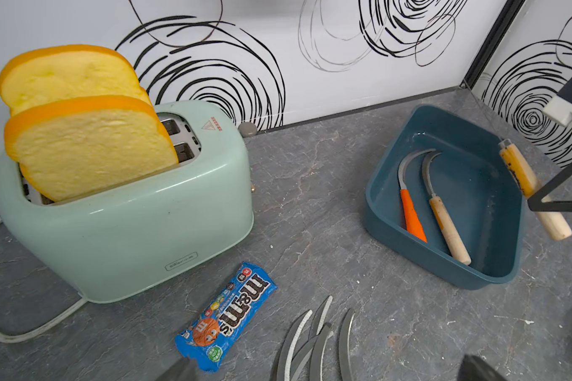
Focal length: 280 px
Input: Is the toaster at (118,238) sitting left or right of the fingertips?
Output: Left, no doubt.
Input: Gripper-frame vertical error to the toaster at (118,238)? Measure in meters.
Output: The TCP, moving up or down in gripper coordinates to center on the toaster at (118,238), needs to go 0.061 m down.
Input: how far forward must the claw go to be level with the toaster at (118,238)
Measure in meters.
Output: The toaster at (118,238): 0.169 m.
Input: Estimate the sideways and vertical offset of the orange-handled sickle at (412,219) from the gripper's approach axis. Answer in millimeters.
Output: It's 148 mm right and 151 mm down in the gripper's frame.
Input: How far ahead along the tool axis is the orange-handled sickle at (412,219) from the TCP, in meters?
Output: Estimated 0.365 m.
